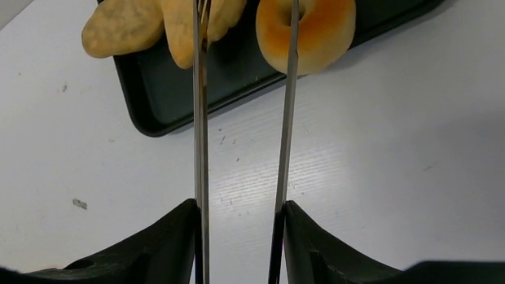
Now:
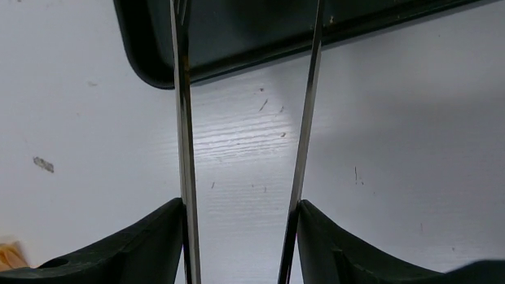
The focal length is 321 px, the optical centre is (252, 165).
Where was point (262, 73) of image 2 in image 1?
[220, 118]
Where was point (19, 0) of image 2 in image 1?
[63, 90]
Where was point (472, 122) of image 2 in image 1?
[357, 133]
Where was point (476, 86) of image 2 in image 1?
[354, 108]
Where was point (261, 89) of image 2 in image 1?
[220, 130]
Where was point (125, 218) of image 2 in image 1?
hidden
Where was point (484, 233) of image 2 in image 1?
[382, 212]
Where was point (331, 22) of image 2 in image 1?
[257, 79]
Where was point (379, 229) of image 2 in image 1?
hidden
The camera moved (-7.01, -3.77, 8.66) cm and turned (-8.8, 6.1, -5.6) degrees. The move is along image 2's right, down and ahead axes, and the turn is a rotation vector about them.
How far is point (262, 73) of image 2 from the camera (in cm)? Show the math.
In image 1: (220, 118)
Lens distortion: small
Without the rotation = (220, 118) rotated by (8.8, -6.1, 5.6) degrees = (191, 60)
Parallax in x = 191 − 262 = -71 px
Pixels from centre = 191 − 252 = -61 px
Depth = (focal length × move right − pixels from centre × move ahead) / parallax = (321 × (-7.01) − (-61) × 8.66) / (-71) = (-2250.21 − (-528.26)) / (-71) = -1721.95 / (-71) = 24.3 cm
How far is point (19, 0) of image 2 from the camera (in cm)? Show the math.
In image 1: (63, 90)
Lens distortion: small
Without the rotation = (63, 90) rotated by (8.8, -6.1, 5.6) degrees = (13, 5)
Parallax in x = 13 − 19 = -6 px, too small to triangulate
Estimated depth ≈ 31.3 cm
